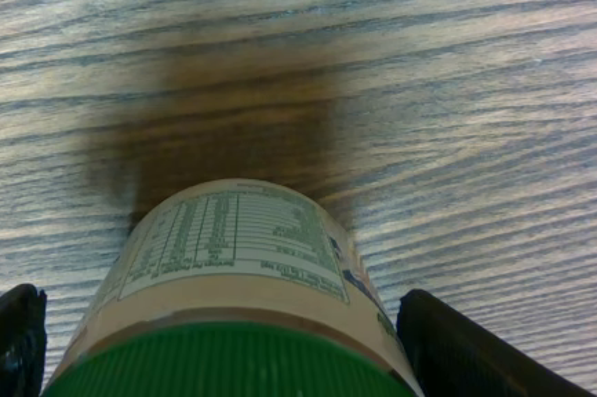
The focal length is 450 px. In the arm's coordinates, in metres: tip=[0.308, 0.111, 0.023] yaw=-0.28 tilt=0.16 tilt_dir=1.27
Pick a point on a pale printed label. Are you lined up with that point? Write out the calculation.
Pale printed label: pixel (230, 273)
Spot straight below the gripper: (232, 242)
Offset right in the image ≈ 0.000 m
Offset up in the image ≈ 0.020 m, ignoring height (the point only appears below the landing spot because of the viewpoint)
Image right, in the arm's axes = (cos(yaw), sin(yaw)) = (cos(-0.28), sin(-0.28)) = (0.961, -0.276)
Image up, in the arm's axes = (-sin(yaw), cos(yaw)) = (0.276, 0.961)
Move = offset right × image right + offset up × image up = 0.000 × (0.961, -0.276) + 0.020 × (0.276, 0.961) = (0.006, 0.019) m
Target = tip + move = (0.308, 0.111) + (0.006, 0.019) = (0.314, 0.130) m
Length of the move = √(0.006² + 0.019²) = 0.01992 m
Lined up (within 0.02 m)? 0.01992 < 0.02, so yes
